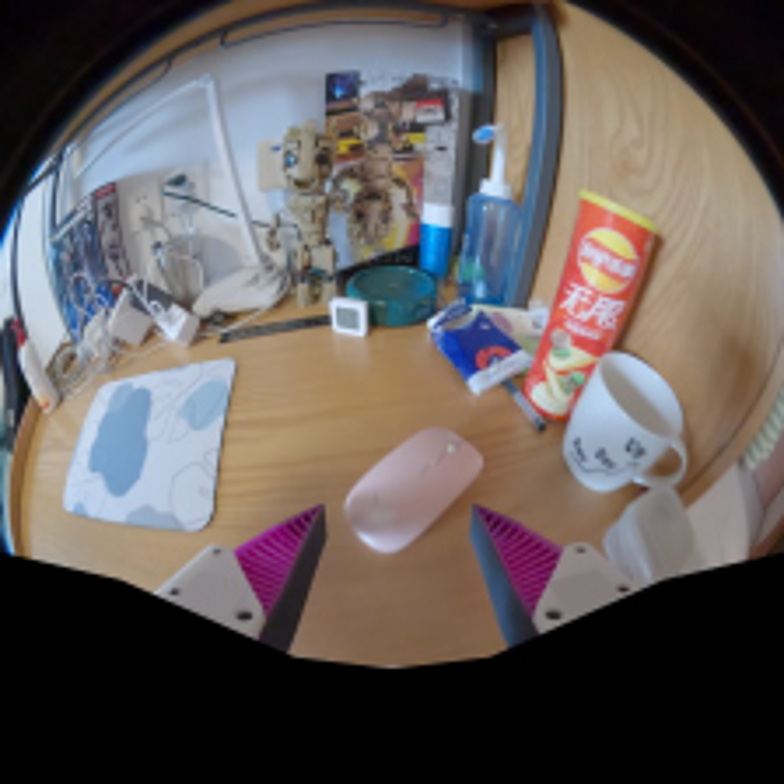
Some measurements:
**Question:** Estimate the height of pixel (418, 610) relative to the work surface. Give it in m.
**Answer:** ~0.000 m.

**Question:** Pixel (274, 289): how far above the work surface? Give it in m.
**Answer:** ~0.024 m.

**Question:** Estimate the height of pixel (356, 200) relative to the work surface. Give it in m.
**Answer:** ~0.136 m.

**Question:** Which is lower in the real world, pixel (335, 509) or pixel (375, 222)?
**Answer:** Pixel (335, 509).

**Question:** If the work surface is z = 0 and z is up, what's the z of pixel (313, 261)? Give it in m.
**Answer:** ~0.064 m.

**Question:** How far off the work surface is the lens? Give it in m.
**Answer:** ~0.215 m.

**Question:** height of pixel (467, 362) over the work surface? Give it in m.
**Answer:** ~0.017 m.

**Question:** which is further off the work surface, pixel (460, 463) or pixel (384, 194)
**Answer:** Pixel (384, 194).

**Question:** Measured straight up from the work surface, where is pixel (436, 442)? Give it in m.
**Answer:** ~0.022 m.

